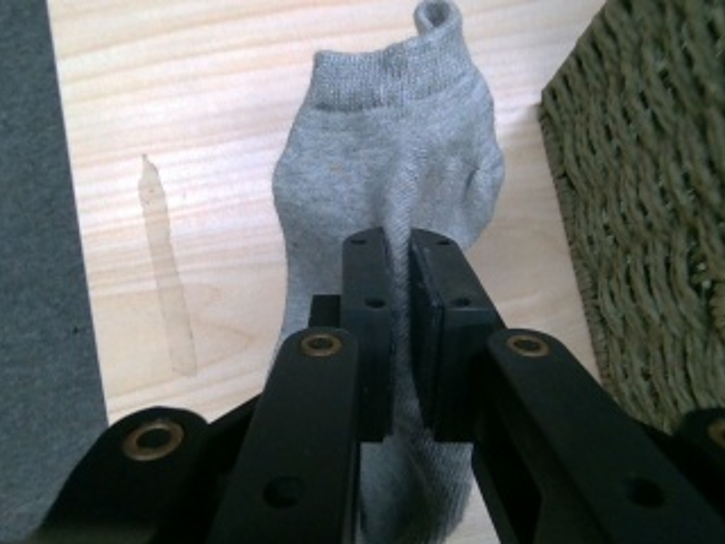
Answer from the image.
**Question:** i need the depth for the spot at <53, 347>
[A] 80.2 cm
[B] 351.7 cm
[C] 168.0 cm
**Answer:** A

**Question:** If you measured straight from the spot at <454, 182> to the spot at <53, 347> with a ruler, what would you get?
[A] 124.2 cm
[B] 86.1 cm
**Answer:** B

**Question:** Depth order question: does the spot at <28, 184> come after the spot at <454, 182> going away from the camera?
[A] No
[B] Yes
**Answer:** B

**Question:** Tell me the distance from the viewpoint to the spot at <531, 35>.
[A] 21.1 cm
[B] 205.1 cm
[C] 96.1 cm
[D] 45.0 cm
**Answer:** A

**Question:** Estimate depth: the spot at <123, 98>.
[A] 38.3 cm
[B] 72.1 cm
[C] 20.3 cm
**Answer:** C

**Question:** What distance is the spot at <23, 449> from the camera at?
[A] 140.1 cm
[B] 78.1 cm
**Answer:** B

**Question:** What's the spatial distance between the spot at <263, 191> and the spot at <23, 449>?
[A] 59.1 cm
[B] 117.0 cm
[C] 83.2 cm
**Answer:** C

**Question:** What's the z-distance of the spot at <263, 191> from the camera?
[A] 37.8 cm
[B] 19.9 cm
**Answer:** B

